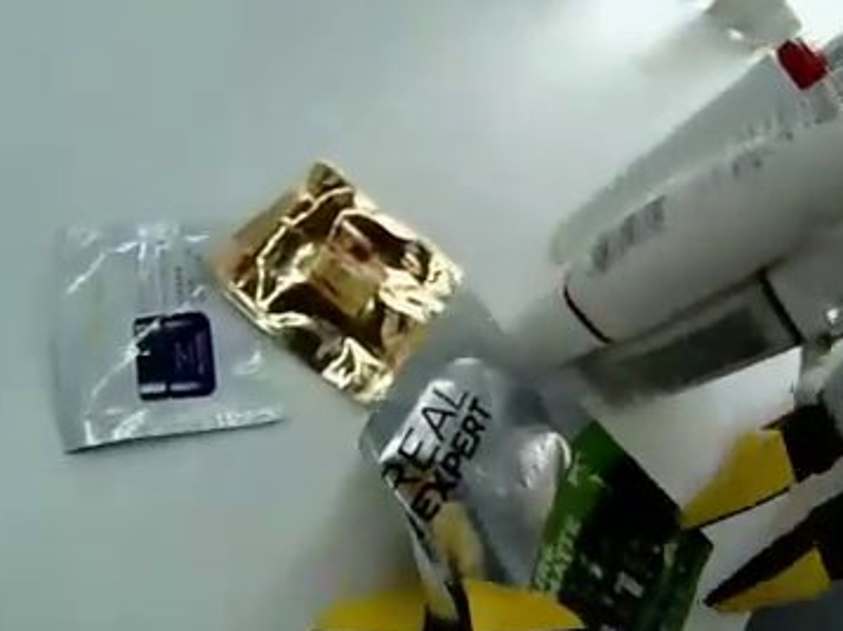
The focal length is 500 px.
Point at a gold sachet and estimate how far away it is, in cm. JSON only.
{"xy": [323, 271], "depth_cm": 14.4}
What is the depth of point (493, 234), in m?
0.179
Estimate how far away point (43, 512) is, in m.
0.091
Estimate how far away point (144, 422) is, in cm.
11.0
